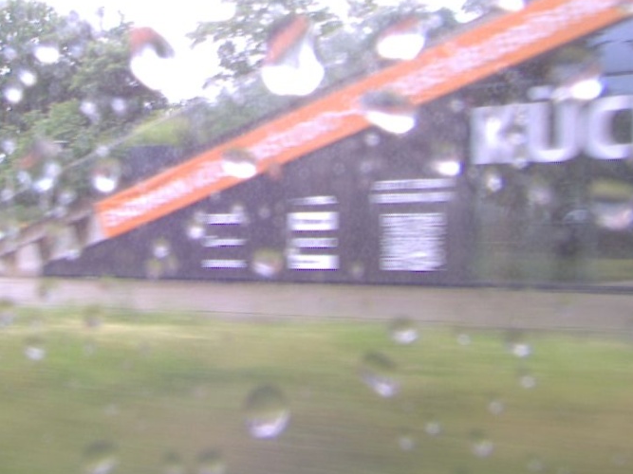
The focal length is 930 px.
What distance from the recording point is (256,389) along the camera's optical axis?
22.7 ft

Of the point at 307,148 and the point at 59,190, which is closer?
the point at 307,148

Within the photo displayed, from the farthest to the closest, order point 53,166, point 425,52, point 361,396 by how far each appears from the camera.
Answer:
point 53,166
point 425,52
point 361,396

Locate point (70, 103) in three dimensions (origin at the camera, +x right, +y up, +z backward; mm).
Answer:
(-14781, 7757, -54871)

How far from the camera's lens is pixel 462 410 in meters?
6.33

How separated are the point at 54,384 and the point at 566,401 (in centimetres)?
361

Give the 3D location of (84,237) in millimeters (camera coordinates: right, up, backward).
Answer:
(-5217, 3, -20513)

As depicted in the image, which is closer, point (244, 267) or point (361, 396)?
point (361, 396)

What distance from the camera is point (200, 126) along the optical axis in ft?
86.0

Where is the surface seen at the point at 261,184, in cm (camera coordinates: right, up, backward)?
(-111, 100, -1838)

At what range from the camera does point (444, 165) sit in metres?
16.7

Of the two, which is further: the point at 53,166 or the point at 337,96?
the point at 53,166

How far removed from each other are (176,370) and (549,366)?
292 centimetres

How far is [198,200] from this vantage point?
751 inches

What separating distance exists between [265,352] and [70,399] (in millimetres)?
2475

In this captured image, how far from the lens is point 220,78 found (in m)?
51.4

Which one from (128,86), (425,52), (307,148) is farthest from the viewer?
(128,86)

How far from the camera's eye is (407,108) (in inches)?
668

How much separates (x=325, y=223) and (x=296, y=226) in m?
0.58

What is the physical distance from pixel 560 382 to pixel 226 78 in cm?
4643

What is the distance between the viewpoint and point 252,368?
7.69 m

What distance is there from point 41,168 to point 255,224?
33.2 m

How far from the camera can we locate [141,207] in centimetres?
1972
